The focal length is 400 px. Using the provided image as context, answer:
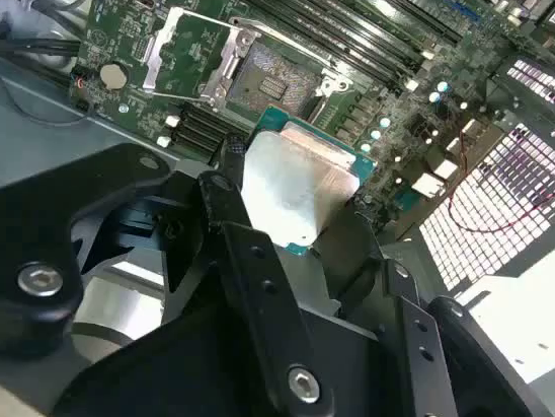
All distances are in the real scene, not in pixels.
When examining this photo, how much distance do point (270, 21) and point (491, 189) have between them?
0.199 meters

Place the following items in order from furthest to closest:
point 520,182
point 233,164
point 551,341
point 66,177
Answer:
1. point 551,341
2. point 520,182
3. point 233,164
4. point 66,177

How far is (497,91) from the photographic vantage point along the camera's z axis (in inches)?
12.39

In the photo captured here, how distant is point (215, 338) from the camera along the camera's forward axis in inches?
2.76

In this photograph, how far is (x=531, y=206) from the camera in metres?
0.259

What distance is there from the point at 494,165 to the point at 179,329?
29.7cm

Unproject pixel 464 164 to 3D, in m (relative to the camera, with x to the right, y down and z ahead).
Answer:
(0.149, -0.035, 0.324)

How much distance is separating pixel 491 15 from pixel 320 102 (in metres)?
0.128

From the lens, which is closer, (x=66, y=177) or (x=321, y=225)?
(x=66, y=177)

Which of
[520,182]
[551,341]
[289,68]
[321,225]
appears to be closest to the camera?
[321,225]

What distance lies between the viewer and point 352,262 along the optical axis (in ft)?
0.436

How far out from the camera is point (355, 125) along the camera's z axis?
0.332 meters

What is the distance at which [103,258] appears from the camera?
0.328ft

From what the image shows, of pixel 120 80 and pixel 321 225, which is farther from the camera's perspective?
pixel 120 80

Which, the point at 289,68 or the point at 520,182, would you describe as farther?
the point at 289,68

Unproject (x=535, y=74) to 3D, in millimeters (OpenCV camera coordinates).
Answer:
(173, -90, 272)

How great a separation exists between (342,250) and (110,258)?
76 millimetres

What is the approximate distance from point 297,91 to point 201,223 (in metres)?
0.238

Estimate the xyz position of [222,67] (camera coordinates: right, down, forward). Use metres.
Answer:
(-0.041, -0.105, 0.299)

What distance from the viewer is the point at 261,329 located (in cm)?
6.8

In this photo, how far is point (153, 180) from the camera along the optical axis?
0.317 feet

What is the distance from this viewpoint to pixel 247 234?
0.295 ft

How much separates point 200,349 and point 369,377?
3.5 cm
